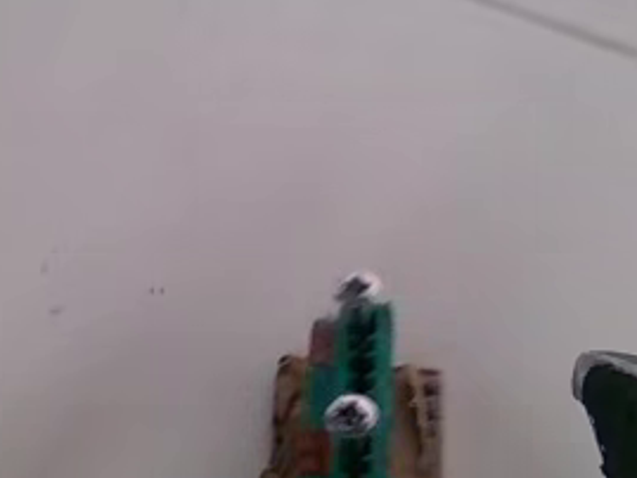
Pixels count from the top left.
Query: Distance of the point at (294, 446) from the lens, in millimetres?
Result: The point at (294, 446) appears at a camera distance of 140 mm.
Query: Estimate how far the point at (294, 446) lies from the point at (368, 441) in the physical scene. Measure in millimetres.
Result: The direct distance between the point at (368, 441) and the point at (294, 446) works out to 15 mm.
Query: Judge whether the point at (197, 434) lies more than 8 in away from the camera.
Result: no
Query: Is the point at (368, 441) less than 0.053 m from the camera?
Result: no
